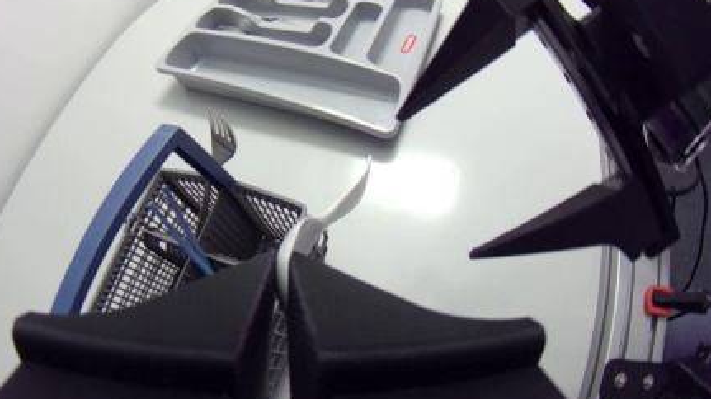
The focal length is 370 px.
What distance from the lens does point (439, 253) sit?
37.2 cm

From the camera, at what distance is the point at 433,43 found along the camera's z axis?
1.649 ft

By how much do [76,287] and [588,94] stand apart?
262 millimetres

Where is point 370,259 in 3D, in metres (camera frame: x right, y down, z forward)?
(0.016, 0.061, 0.375)

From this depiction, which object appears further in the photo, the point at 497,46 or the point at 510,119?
the point at 510,119

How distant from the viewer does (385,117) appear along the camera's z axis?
44.8 cm

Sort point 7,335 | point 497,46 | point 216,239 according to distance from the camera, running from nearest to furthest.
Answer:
1. point 497,46
2. point 216,239
3. point 7,335

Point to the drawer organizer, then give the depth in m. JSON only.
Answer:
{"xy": [263, 75], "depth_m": 0.503}

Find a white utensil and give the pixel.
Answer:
(337, 210)

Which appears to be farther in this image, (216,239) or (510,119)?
(510,119)

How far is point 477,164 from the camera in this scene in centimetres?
41.2

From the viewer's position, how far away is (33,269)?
1.281ft

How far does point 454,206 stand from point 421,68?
20.6 cm

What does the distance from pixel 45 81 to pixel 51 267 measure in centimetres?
37.0

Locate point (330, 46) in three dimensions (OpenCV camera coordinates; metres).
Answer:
(-0.027, -0.198, 0.458)

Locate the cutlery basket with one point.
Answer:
(188, 218)

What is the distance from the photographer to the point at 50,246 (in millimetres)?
406

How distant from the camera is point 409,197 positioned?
15.81 inches

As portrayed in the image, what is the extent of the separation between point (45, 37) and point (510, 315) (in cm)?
82.8

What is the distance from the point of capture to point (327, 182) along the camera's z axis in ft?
1.373
